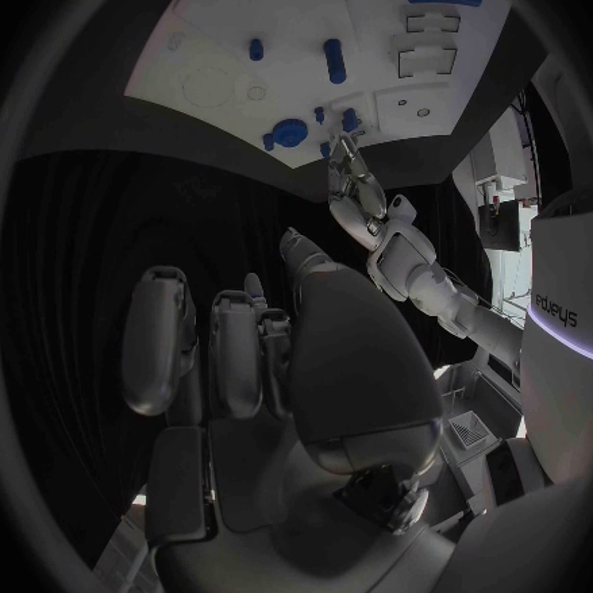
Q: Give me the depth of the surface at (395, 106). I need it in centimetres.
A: 19.2
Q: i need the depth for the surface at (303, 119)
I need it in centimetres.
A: 24.6
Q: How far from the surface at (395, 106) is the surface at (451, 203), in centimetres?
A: 126.4
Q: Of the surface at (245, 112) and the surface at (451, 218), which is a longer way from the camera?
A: surface at (451, 218)
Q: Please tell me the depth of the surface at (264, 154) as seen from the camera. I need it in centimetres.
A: 35.2
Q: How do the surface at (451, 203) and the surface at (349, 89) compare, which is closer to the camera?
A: surface at (349, 89)
